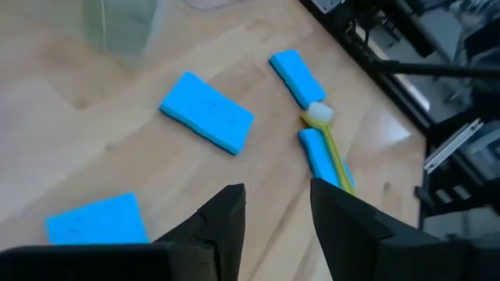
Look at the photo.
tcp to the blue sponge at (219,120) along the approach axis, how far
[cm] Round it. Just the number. 20
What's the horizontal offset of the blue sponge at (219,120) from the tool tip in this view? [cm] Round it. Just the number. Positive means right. -5
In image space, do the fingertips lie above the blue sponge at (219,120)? no
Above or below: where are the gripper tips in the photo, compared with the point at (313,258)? above
